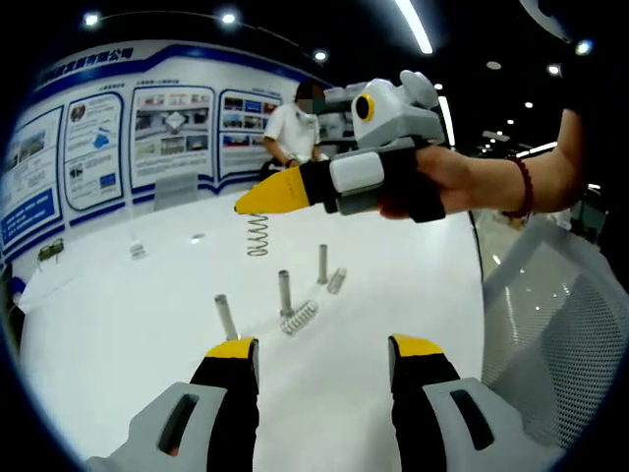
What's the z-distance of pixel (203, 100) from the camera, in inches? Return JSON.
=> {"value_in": 63.3}
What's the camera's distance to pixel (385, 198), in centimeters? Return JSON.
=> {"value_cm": 16.4}
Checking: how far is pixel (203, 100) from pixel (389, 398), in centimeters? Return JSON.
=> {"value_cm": 256.4}
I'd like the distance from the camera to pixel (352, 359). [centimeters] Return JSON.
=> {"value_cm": 17.7}
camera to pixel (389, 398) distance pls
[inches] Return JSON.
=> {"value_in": 5.2}
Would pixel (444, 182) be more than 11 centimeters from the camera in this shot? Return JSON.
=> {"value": true}
